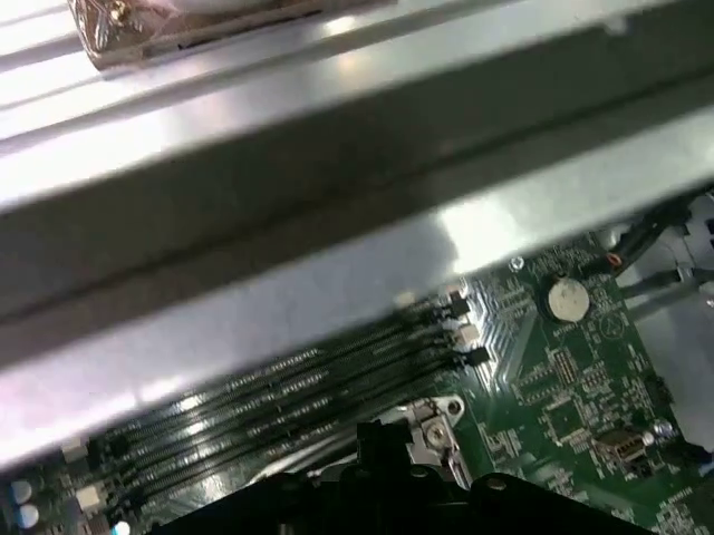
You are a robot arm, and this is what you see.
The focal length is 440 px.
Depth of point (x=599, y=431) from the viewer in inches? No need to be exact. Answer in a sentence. The depth of point (x=599, y=431) is 8 in.
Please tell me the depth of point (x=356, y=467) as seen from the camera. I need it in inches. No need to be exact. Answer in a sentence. The camera sees point (x=356, y=467) at a depth of 5 in.
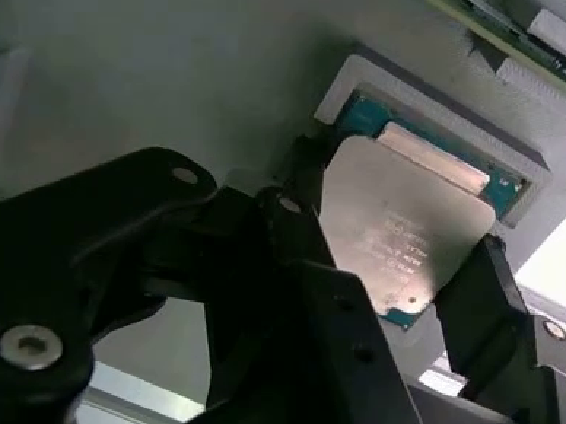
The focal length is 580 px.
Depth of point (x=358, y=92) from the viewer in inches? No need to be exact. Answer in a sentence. The depth of point (x=358, y=92) is 5 in.
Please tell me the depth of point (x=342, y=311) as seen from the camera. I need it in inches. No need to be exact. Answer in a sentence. The camera sees point (x=342, y=311) at a depth of 3 in.
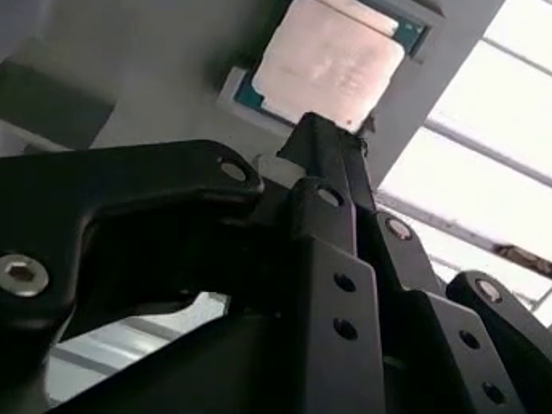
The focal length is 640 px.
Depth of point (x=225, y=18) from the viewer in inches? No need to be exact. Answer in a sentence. The depth of point (x=225, y=18) is 9 in.
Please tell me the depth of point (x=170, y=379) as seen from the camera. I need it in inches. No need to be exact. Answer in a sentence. The camera sees point (x=170, y=379) at a depth of 3 in.
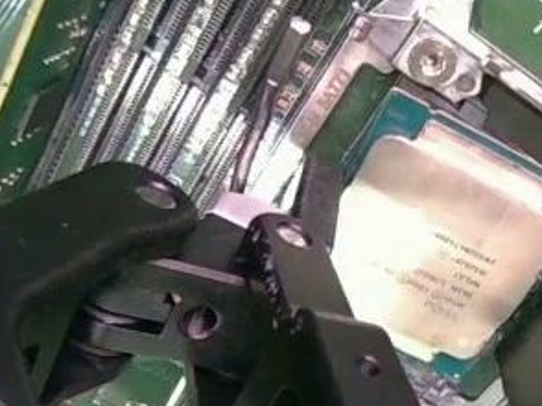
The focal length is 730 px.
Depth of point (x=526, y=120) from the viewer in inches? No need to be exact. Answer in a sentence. The depth of point (x=526, y=120) is 5 in.
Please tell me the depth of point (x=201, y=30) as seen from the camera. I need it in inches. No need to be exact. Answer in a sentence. The camera sees point (x=201, y=30) at a depth of 6 in.
